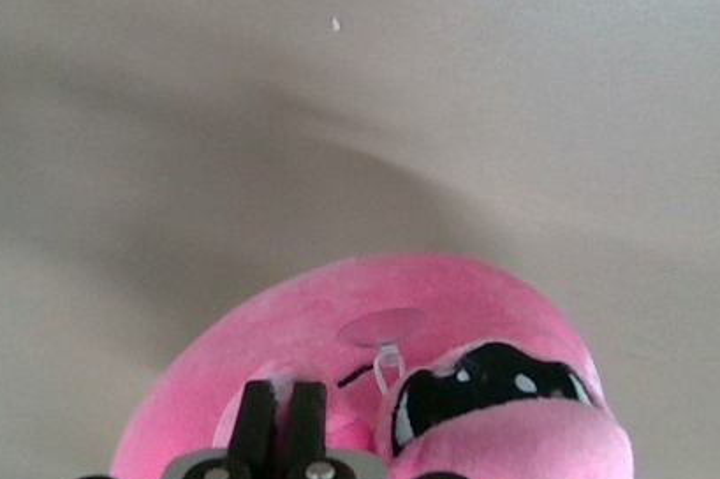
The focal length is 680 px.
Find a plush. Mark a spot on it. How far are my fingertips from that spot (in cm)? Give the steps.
Where the fingertips would meet: at (284, 418), depth ≈ 16.4 cm
Plush: at (453, 370), depth ≈ 15.0 cm
Forward = object depth - fingertip depth = 15.0 - 16.4 = -1.4 cm
Right of the fingertips ≈ 3.8 cm
Down from the fingertips ≈ -1.5 cm
Straight-line distance = √(forward² + right² + down²) = √((-1.4)² + 3.8² + (-1.5)²) = 4.3 cm
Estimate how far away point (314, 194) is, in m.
0.371
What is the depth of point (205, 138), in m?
0.366
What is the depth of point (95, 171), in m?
0.380
